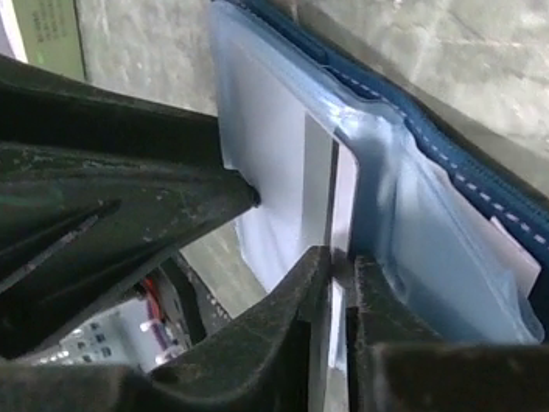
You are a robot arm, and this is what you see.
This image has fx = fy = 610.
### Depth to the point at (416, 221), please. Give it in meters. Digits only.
0.121

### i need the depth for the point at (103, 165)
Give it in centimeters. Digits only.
15.9

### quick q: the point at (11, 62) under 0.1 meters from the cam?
No.

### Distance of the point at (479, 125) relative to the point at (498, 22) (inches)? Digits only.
0.8

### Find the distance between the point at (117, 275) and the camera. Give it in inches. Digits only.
7.1

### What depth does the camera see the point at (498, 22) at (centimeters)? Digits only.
9.2

